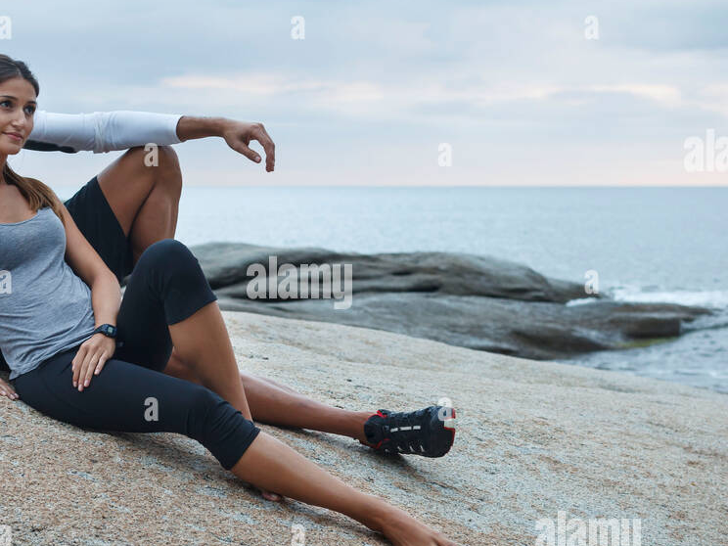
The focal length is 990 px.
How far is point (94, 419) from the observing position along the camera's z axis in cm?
398

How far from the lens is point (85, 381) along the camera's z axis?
3901 millimetres

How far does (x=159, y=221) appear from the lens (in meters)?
4.74

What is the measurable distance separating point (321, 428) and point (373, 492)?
0.54 meters

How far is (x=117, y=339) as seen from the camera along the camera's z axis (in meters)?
4.15

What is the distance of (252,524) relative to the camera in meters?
3.70

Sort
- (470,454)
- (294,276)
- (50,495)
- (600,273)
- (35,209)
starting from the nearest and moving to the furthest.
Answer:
1. (50,495)
2. (35,209)
3. (470,454)
4. (294,276)
5. (600,273)

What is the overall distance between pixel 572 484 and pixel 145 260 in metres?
2.50

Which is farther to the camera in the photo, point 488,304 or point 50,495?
point 488,304

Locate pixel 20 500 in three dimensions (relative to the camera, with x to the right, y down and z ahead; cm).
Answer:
(-122, 81, 341)

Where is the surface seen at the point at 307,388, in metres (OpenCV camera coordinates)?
(-0.34, 0.69, 5.86)

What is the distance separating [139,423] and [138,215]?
126cm

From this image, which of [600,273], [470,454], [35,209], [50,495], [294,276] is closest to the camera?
[50,495]

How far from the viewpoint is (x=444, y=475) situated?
15.8 ft

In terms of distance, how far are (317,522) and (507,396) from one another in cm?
321

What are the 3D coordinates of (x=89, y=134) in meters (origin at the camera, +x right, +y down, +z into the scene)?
(-1.31, -0.66, 4.71)

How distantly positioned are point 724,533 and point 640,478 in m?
0.58

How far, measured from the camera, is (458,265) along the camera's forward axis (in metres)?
19.9

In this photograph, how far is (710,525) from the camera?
16.2ft

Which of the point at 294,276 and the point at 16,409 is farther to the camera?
the point at 294,276

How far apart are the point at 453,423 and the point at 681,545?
1225 millimetres

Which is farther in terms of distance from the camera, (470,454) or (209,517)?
(470,454)

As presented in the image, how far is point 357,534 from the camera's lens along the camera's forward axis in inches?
151
